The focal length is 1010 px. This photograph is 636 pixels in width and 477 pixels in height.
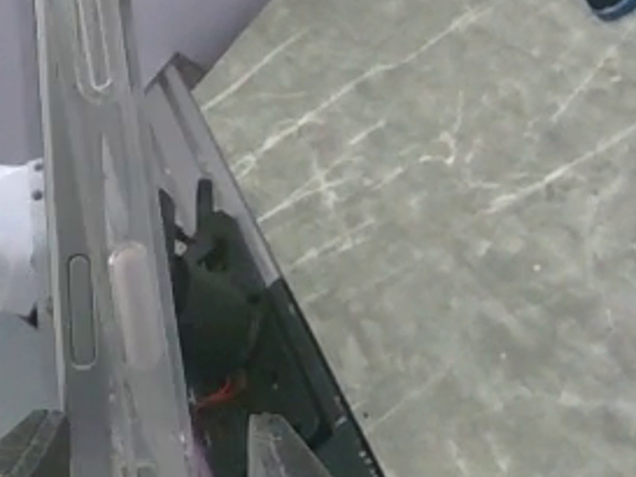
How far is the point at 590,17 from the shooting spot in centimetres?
53.2

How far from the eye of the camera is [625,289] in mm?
450

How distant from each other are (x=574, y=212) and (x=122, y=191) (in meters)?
0.37

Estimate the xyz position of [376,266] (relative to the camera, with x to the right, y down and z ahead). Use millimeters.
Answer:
(30, 16, 557)

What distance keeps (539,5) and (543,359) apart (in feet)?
0.67

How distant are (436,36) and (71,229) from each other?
1.609ft

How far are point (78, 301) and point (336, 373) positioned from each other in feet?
1.32

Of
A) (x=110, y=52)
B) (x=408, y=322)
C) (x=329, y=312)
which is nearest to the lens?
(x=110, y=52)

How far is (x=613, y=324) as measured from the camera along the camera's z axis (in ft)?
1.46

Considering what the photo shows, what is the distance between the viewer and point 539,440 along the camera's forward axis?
44.3 cm

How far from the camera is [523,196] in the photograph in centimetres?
50.9

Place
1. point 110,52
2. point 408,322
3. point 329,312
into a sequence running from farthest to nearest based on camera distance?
point 329,312 → point 408,322 → point 110,52

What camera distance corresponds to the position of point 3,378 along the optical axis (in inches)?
30.66

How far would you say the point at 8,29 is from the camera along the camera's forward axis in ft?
2.43

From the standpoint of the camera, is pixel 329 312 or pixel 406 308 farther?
pixel 329 312

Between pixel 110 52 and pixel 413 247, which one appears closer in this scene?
pixel 110 52

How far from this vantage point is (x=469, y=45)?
23.01 inches

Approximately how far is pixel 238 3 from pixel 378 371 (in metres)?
0.38

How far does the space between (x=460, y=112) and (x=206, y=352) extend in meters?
0.19

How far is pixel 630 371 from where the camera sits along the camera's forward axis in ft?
1.41

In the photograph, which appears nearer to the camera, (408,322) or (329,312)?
(408,322)

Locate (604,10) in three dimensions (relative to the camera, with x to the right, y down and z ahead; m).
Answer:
(0.137, -0.110, 0.520)

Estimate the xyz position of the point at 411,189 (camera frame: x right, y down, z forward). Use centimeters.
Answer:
(4.8, -2.6, 56.4)
